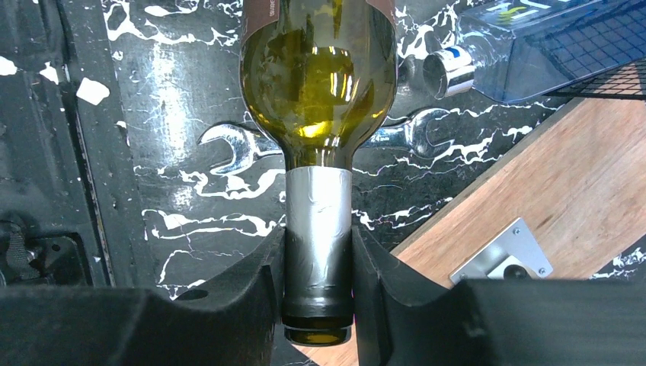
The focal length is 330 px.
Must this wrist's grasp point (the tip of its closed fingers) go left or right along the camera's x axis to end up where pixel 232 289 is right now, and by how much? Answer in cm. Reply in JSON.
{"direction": "left", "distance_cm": 1.9}

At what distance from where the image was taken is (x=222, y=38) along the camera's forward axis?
0.25m

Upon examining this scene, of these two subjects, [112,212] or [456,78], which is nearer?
[456,78]

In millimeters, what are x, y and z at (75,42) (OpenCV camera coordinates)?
(-178, -104, 235)

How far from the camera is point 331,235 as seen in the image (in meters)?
0.13

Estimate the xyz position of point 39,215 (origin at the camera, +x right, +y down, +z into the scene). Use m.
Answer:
(-0.230, 0.024, 0.265)

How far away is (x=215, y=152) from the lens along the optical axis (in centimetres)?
27.4

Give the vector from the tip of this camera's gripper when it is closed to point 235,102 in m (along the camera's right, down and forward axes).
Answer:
(-0.069, -0.086, 0.116)

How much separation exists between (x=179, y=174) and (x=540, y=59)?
286 millimetres

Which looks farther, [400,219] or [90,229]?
[400,219]

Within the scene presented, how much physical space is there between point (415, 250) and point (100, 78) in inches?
12.35

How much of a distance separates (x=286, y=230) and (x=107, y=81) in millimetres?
214

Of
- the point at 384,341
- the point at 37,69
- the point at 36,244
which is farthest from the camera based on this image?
the point at 36,244

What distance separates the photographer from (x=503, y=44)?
8.51 inches

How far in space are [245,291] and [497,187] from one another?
326mm

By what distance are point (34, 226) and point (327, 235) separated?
10.87 inches

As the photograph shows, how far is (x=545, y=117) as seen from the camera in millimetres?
334

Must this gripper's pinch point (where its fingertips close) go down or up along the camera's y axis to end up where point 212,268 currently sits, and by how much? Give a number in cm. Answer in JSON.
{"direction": "down", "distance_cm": 5.8}

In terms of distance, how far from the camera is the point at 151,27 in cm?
23.7

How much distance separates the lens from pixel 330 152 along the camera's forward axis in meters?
0.13

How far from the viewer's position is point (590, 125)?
1.090 feet

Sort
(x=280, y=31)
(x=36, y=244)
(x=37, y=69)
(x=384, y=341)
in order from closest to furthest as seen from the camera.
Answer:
(x=384, y=341) < (x=280, y=31) < (x=37, y=69) < (x=36, y=244)

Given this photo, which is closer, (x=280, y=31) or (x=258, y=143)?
(x=280, y=31)

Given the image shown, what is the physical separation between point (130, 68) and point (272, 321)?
23.1 centimetres

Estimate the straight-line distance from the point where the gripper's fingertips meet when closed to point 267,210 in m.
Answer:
0.16

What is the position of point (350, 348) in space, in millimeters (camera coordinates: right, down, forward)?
(29, 180, 365)

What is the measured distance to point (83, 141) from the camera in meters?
0.26
